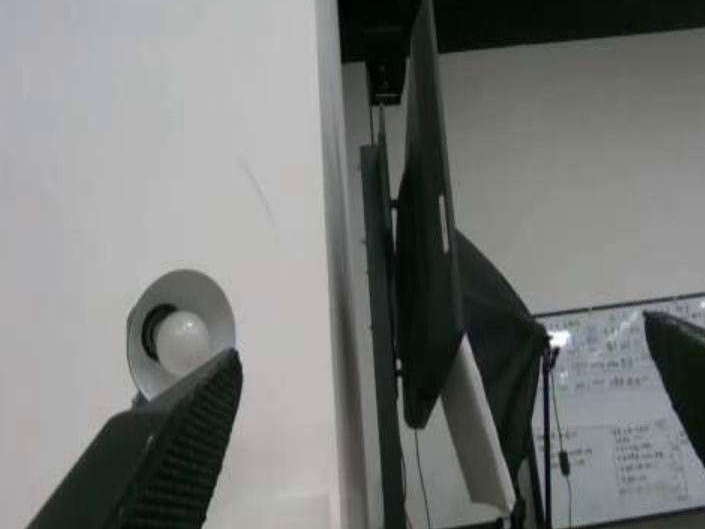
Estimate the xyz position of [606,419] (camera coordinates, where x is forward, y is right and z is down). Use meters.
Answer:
(2.443, 1.363, 0.622)

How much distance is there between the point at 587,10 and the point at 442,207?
10.300ft

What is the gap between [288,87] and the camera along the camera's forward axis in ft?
3.23

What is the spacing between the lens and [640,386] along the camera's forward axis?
248.4cm

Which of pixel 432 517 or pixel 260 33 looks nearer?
pixel 260 33

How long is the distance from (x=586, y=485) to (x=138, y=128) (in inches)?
93.45

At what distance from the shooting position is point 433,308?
83.8cm

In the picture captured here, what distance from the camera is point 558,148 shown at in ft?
10.20

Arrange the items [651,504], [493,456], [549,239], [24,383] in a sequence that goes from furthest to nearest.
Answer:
[549,239], [651,504], [493,456], [24,383]

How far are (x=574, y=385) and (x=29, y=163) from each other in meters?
2.46

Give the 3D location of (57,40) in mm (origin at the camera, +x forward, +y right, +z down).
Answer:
(1040, -580, -331)

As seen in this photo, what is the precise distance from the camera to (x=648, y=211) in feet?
9.59

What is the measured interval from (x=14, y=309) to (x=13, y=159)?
0.23 meters

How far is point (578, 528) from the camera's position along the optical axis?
2.30 meters

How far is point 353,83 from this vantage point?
339.8 centimetres

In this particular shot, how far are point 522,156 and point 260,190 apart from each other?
2570mm

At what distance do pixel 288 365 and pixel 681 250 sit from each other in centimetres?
293.9

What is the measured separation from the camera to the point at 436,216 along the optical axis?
83.8 cm

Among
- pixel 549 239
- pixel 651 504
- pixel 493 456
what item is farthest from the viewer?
pixel 549 239

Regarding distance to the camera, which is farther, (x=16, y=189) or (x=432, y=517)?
(x=432, y=517)

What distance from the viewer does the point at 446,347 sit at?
31.83 inches

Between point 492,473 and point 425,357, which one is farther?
point 492,473

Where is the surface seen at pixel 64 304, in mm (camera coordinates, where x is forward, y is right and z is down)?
(881, -492, 54)
